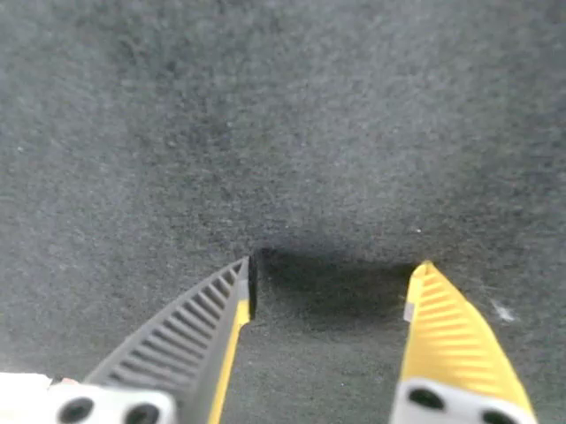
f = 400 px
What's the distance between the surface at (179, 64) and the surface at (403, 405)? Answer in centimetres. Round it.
around 8 cm

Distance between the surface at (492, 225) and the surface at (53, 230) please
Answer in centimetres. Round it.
around 14 cm

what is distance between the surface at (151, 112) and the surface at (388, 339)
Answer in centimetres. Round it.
around 11 cm

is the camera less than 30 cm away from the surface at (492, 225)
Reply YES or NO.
YES

